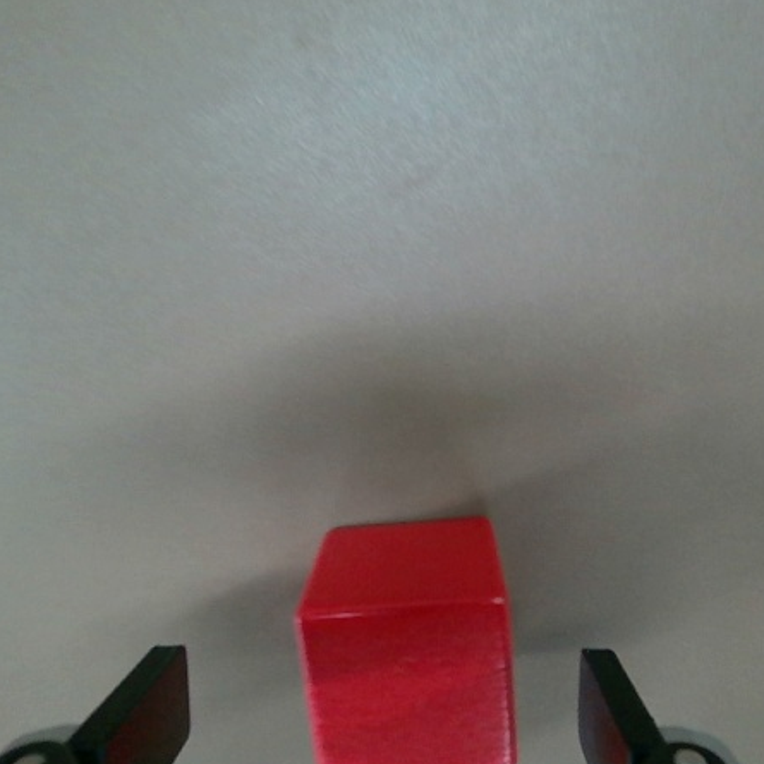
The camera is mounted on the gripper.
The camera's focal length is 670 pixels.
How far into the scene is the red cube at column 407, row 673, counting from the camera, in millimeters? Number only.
136
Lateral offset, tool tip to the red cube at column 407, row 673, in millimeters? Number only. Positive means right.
6
